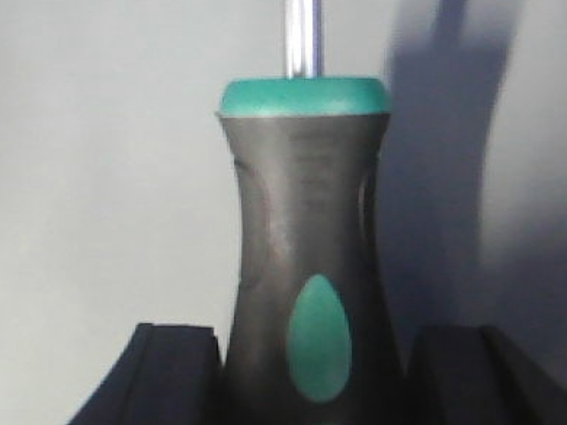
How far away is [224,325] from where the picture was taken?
0.487 ft

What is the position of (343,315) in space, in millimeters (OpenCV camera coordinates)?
(8, 14, 97)

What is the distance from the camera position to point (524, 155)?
0.127 meters

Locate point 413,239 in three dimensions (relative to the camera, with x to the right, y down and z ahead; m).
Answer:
(0.024, 0.005, 0.134)

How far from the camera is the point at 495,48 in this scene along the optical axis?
0.440 ft

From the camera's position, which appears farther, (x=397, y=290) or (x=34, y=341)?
(x=34, y=341)

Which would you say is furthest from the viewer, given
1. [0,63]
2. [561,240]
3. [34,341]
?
[0,63]

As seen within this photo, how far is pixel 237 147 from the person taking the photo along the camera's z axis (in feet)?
0.325

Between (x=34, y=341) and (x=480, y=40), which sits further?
(x=34, y=341)

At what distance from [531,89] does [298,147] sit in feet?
0.185

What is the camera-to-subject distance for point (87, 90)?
0.592 feet

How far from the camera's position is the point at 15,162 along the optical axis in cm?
18.6

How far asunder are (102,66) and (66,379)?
7.5 centimetres

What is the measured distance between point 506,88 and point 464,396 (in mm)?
63

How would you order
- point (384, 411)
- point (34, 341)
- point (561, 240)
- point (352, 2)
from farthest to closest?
point (34, 341)
point (352, 2)
point (561, 240)
point (384, 411)

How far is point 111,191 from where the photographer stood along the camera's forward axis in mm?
170

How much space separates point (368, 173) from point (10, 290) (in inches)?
4.48

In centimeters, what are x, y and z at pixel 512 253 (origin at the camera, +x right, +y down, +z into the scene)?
(4.0, 0.7, 12.5)

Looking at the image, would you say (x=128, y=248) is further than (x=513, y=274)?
Yes

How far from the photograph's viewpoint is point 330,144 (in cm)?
9.6

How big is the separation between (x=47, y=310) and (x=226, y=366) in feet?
0.277

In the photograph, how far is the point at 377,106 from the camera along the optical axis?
0.316 ft
